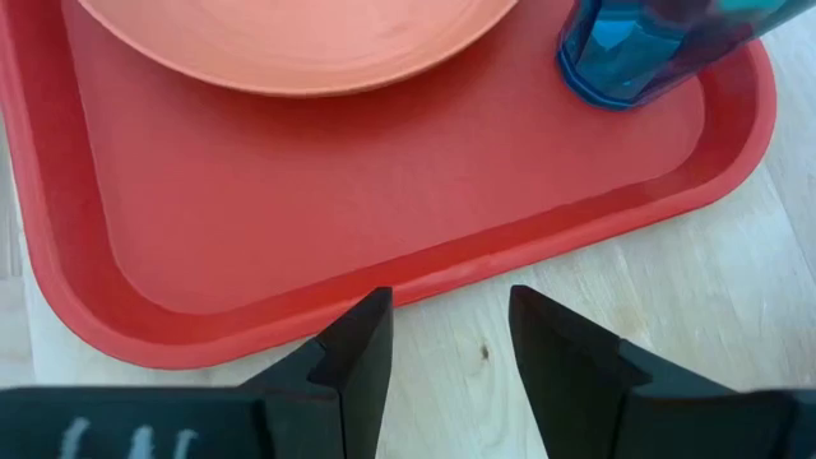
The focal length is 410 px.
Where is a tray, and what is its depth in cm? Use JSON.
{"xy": [227, 208], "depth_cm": 19.2}
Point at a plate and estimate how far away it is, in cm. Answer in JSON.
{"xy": [298, 49], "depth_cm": 20.0}
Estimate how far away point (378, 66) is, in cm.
19.8
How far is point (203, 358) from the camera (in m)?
0.16
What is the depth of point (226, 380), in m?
0.18
